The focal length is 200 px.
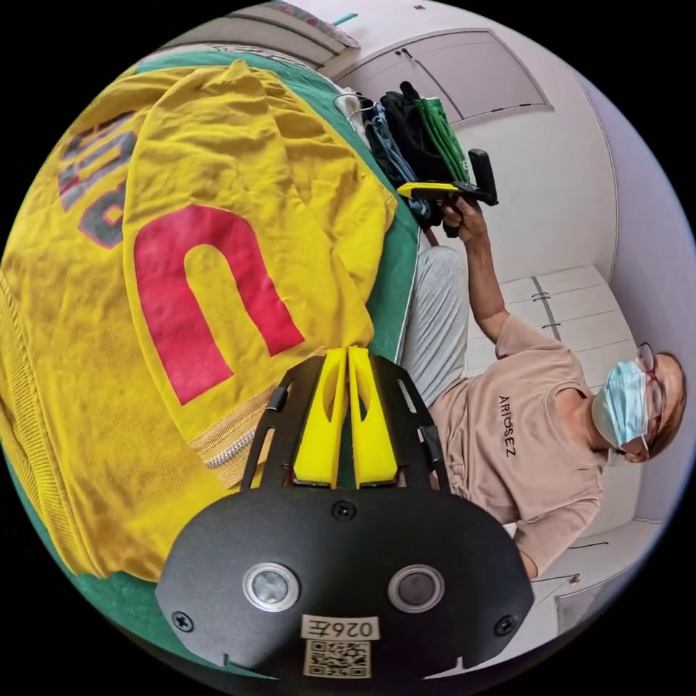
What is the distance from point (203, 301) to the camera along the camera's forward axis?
0.15m

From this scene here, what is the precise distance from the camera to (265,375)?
0.610 ft

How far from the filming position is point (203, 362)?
0.472 feet

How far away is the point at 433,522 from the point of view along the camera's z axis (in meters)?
0.04

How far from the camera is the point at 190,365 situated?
0.444ft

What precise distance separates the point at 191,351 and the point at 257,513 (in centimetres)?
15.0

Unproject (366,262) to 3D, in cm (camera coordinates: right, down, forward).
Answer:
(2.6, -15.6, 32.7)

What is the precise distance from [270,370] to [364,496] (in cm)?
16.6

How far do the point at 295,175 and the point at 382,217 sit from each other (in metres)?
0.21

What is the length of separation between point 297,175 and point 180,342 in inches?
11.63

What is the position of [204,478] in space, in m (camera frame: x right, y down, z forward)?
(-0.122, 0.105, 0.124)

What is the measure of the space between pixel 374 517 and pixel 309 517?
0.057 feet

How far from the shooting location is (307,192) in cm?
26.1

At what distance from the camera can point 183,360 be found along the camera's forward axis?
0.13m

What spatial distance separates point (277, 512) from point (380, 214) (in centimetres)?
49.3

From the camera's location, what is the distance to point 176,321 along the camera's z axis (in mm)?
129

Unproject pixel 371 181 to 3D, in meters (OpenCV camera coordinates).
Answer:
(0.050, -0.420, 0.391)

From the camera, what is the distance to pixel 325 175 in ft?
0.93
